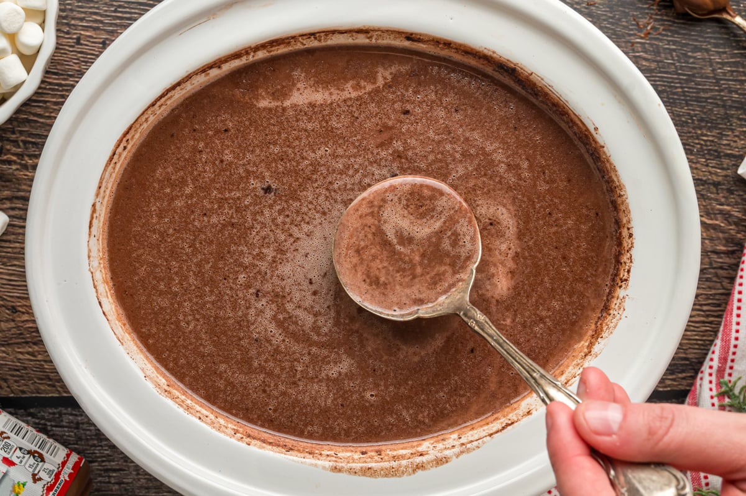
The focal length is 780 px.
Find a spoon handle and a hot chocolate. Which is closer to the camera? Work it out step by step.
Spoon handle: pixel (519, 360), depth ≈ 35.2 cm
Hot chocolate: pixel (279, 219), depth ≈ 40.8 cm
Depths: 35.2 < 40.8
Answer: spoon handle
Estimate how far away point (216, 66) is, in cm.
39.9
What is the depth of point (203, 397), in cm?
41.2
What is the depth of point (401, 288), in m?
0.387
